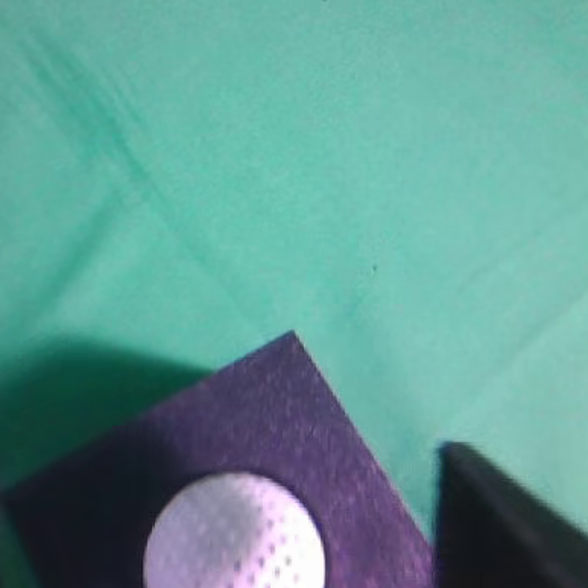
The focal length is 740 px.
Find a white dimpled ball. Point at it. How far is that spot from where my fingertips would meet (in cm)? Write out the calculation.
Where the fingertips would meet: at (205, 433), depth ≈ 12.1 cm
White dimpled ball: at (234, 550), depth ≈ 15.7 cm
Forward = object depth - fingertip depth = 15.7 - 12.1 = 3.6 cm
Right of the fingertips ≈ 0.6 cm
Down from the fingertips ≈ 3.2 cm
Distance = √(forward² + right² + down²) = √(3.6² + 0.6² + 3.2²) = 4.9 cm
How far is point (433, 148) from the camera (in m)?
0.294
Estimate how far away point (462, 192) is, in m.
0.288
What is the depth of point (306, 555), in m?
0.160
